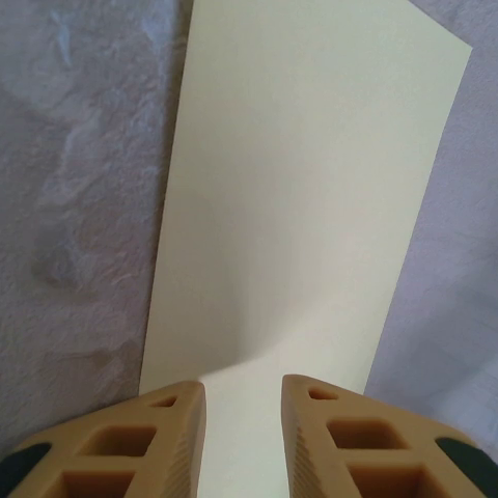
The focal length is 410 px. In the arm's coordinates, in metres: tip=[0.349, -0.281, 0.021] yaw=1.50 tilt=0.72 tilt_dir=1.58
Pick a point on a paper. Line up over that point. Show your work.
Paper: pixel (315, 104)
Where the gripper would land: (223, 382)
Offset right in the image ≈ 0.024 m
Offset up in the image ≈ 0.063 m
Image right, in the arm's axes = (cos(yaw), sin(yaw)) = (cos(1.50), sin(1.50)) = (0.071, 0.997)
Image up, in the arm's axes = (-sin(yaw), cos(yaw)) = (-0.997, 0.071)
Move = offset right · image right + offset up · image up = 0.024 · (0.071, 0.997) + 0.063 · (-0.997, 0.071) = (-0.061, 0.028) m
New position = tip + move = (0.349, -0.281) + (-0.061, 0.028) = (0.288, -0.253) m
Distance to move = √((-0.061)² + 0.028²) = 0.067 m
Lined up before the move (within 0.02 m)? 0.067 ≥ 0.02, so no
